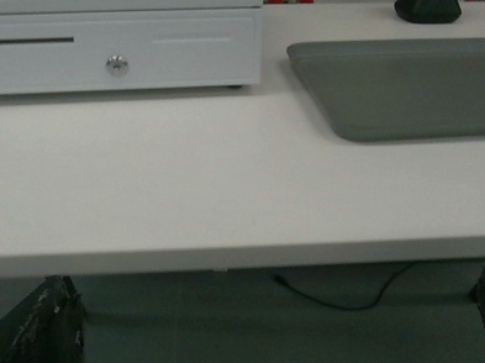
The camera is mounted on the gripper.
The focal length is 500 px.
The forward offset of the checkout at pixel (131, 190) from the gripper's fingertips along the tool axis is 0.256 m.
